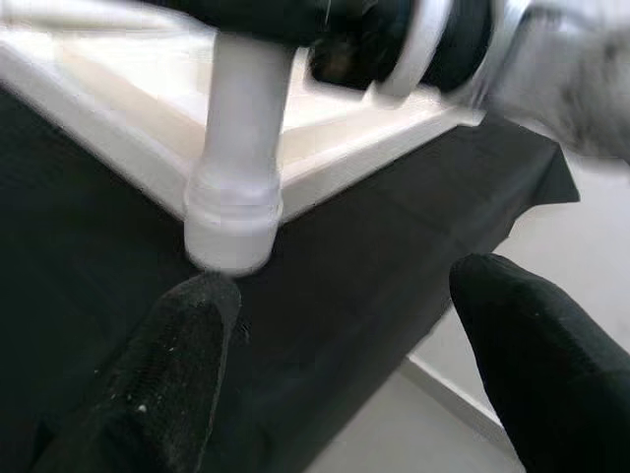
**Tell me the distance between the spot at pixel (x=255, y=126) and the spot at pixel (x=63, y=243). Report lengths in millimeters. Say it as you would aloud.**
one hundred twenty-nine millimetres

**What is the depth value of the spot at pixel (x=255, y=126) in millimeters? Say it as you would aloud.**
one hundred ninety-three millimetres

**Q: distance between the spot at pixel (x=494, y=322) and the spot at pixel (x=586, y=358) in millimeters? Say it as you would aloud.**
twenty millimetres

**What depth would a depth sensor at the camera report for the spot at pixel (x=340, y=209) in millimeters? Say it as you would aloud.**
three hundred seventeen millimetres

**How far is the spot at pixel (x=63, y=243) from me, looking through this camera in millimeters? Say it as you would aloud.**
two hundred twenty-two millimetres

